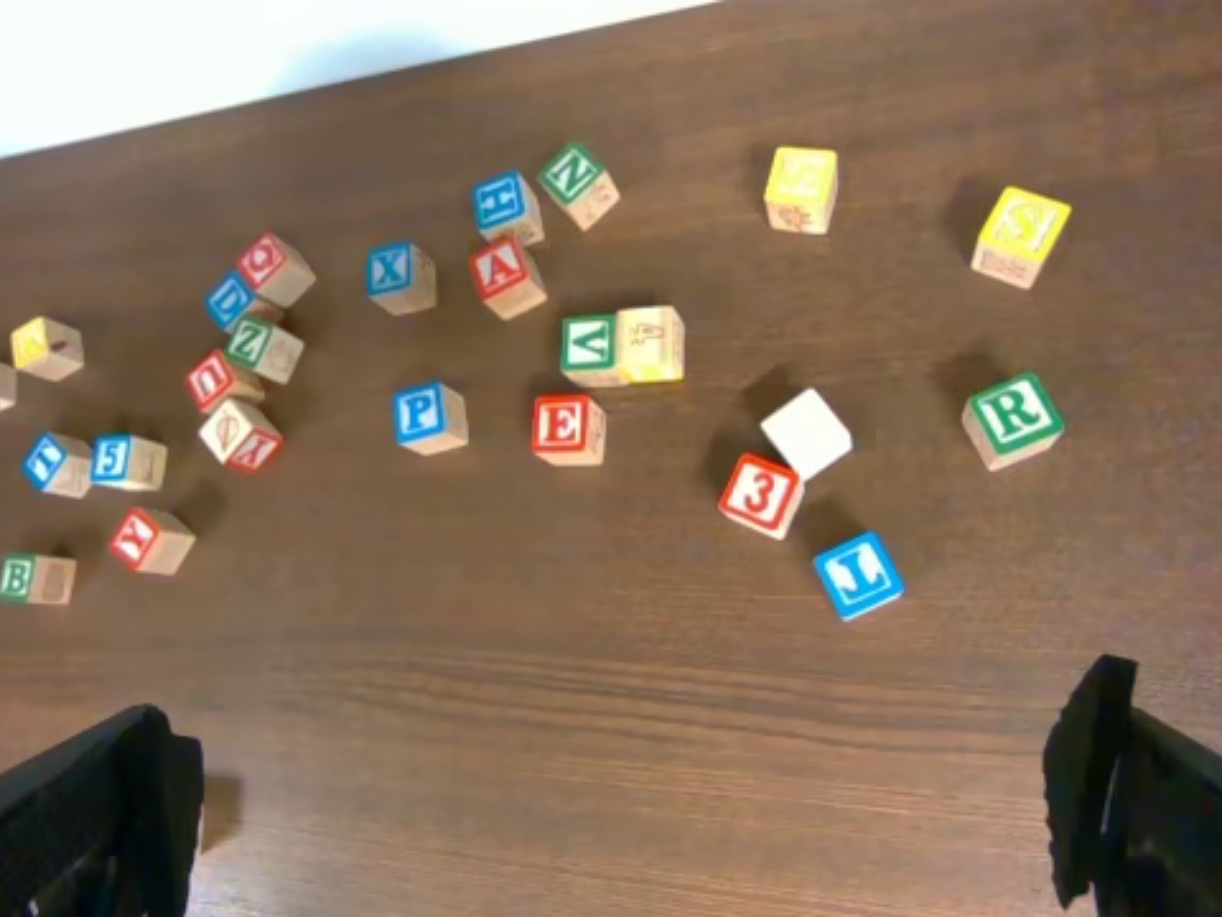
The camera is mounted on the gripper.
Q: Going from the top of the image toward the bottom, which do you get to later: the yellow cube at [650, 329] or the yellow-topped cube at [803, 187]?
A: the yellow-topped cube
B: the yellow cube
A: B
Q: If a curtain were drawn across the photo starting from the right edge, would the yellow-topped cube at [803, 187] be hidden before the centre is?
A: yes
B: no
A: A
